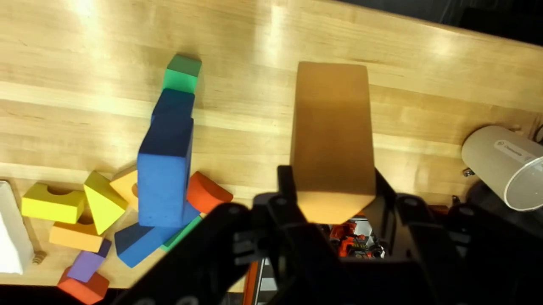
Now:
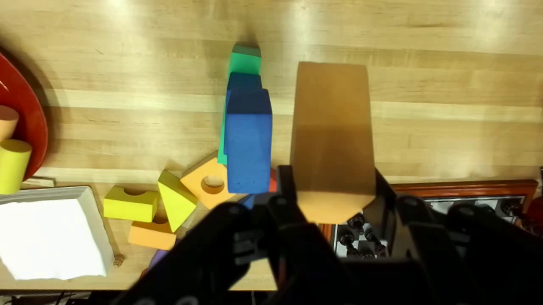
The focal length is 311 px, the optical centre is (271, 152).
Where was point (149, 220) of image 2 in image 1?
[73, 221]
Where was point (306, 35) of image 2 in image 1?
[249, 54]
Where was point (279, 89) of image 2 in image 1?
[219, 103]
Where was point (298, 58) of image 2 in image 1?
[240, 75]
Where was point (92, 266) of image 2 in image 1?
[7, 263]
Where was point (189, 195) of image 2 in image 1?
[118, 199]
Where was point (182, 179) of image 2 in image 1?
[112, 183]
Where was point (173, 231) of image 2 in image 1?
[99, 233]
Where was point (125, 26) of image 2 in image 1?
[54, 20]
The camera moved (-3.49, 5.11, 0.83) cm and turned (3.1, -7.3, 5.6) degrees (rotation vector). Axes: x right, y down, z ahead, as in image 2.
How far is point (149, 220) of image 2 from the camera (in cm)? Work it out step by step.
In image 1: (73, 221)
Lens distortion: small
Corrected for the turn = (73, 221) rotated by (-3.1, 7.3, -5.6) degrees = (130, 250)
Shift in y = 250 − 220 = 30 px
Pixels from centre = 250 − 152 = 98 px
Depth = (focal length × move down − pixels from centre × move ahead) / shift = (311 × 5.11 − 98 × 0.83) / 30 = (1589.21 − 81.34) / 30 = 1507.87 / 30 = 50.3 cm
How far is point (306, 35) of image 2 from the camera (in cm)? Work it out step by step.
In image 1: (249, 54)
Lens distortion: small
Corrected for the turn = (249, 54) rotated by (-3.1, 7.3, -5.6) degrees = (280, 73)
Shift in y = 73 − 35 = 38 px
Pixels from centre = 73 − 152 = -79 px
Depth = (focal length × move down − pixels from centre × move ahead) / shift = (311 × 5.11 − (-79) × 0.83) / 38 = (1589.21 − (-65.57)) / 38 = 1654.78 / 38 = 43.5 cm
